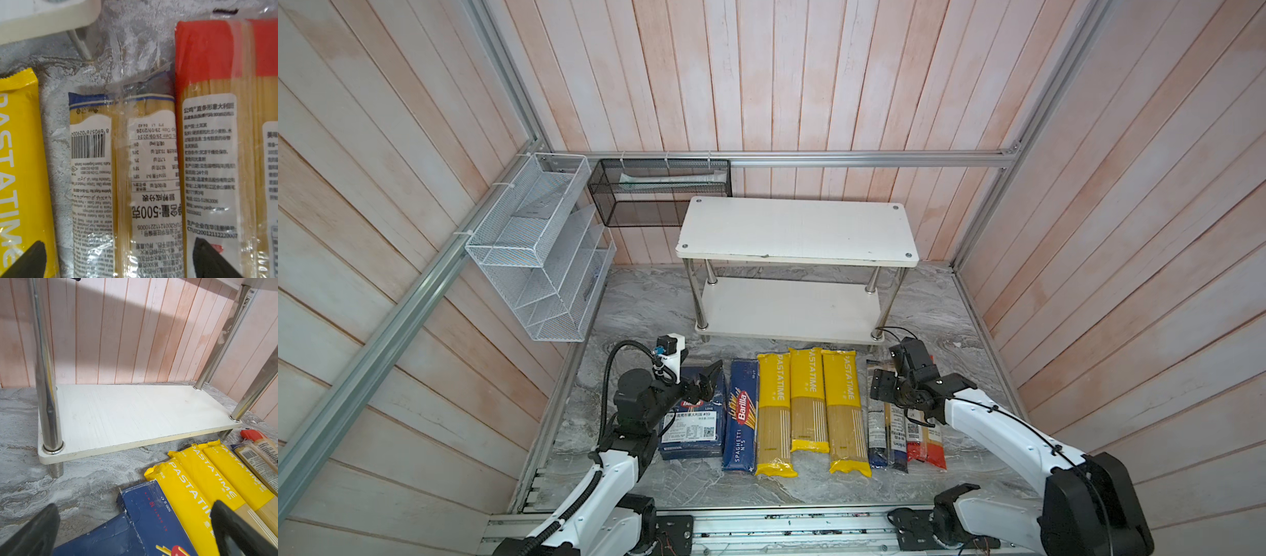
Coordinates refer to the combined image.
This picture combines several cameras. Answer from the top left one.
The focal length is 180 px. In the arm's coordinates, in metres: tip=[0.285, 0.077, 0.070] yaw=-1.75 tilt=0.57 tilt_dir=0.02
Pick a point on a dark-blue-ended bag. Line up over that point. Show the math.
Dark-blue-ended bag: at (123, 171)
Where the gripper would land: (126, 230)
Gap right in the image: about -0.002 m
Gap up in the image: about 0.038 m
Image right, in the arm's axes = (cos(yaw), sin(yaw)) = (cos(-1.75), sin(-1.75)) = (-0.178, -0.984)
Image up, in the arm's axes = (-sin(yaw), cos(yaw)) = (0.984, -0.178)
Move = gap right * image right + gap up * image up = -0.002 * (-0.178, -0.984) + 0.038 * (0.984, -0.178) = (0.038, -0.005) m
Target = tip + move = (0.285, 0.077) + (0.038, -0.005) = (0.323, 0.072) m
Distance to move = sqrt(0.038^2 + (-0.005)^2) = 0.038 m
Lined up before the move (within 0.02 m)? 0.038 >= 0.02, so no
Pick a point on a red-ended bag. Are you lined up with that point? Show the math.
Red-ended bag: at (236, 130)
Where the gripper would land: (126, 230)
Gap right in the image: about 0.078 m
Gap up in the image: about 0.066 m
Image right, in the arm's axes = (cos(yaw), sin(yaw)) = (cos(-1.75), sin(-1.75)) = (-0.178, -0.984)
Image up, in the arm's axes = (-sin(yaw), cos(yaw)) = (0.984, -0.178)
Move = gap right * image right + gap up * image up = 0.078 * (-0.178, -0.984) + 0.066 * (0.984, -0.178) = (0.051, -0.088) m
Target = tip + move = (0.285, 0.077) + (0.051, -0.088) = (0.336, -0.011) m
Distance to move = sqrt(0.051^2 + (-0.088)^2) = 0.102 m
Lined up (within 0.02 m)? 0.102 >= 0.02, so no
